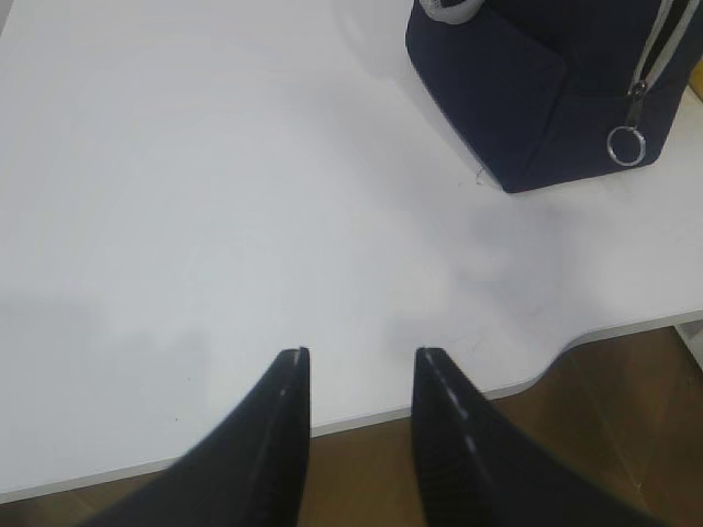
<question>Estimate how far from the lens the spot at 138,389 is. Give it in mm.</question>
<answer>Somewhere near 354 millimetres.</answer>
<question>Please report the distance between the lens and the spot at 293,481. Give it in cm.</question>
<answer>9.7 centimetres.</answer>
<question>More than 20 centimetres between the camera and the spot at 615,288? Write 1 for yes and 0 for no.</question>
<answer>1</answer>
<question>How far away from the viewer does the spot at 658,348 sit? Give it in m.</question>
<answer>The camera is 1.291 metres from the spot at 658,348.</answer>
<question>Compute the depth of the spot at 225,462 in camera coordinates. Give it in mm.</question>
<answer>Its depth is about 74 millimetres.</answer>
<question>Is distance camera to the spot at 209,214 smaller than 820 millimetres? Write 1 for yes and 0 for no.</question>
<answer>1</answer>
